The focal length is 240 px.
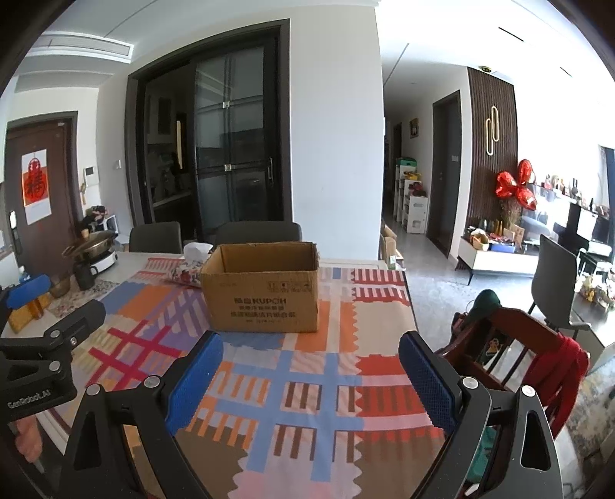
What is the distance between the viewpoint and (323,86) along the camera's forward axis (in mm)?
1190

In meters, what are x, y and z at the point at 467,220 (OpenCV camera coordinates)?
(1.670, -0.472, 2.111)

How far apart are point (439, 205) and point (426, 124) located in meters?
1.34

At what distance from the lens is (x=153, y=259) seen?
0.86m

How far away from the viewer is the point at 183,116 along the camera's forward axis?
280.4 cm

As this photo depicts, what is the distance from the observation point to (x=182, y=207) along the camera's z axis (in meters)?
2.51

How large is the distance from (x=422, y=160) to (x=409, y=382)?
12.854 ft

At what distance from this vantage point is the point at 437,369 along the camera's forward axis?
0.251 feet

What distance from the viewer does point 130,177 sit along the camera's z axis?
62.01 inches

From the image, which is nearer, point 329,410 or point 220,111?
point 329,410

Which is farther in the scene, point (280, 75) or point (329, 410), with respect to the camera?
point (280, 75)

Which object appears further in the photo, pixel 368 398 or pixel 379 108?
pixel 379 108

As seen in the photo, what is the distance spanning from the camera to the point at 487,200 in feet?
6.40

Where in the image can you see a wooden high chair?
[511,346]

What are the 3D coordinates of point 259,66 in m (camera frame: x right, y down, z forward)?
(-0.373, -1.428, 1.233)

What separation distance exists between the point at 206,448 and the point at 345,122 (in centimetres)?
160.3

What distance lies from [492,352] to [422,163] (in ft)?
12.04

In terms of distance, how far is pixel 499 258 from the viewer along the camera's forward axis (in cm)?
180.5
